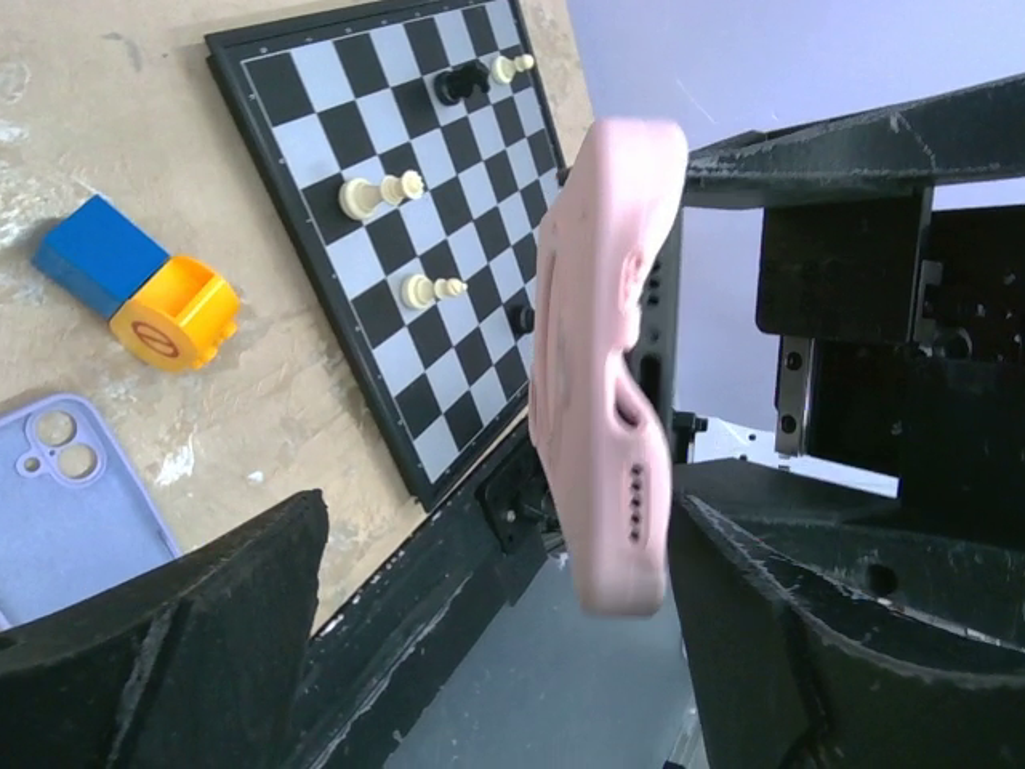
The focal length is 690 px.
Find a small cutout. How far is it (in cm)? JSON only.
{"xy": [76, 463], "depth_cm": 31.5}
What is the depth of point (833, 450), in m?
0.205
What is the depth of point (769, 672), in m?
0.085
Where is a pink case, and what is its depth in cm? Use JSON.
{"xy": [599, 439], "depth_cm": 9.3}
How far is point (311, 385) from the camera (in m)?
0.427
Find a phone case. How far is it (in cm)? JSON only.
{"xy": [44, 535], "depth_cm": 30.3}
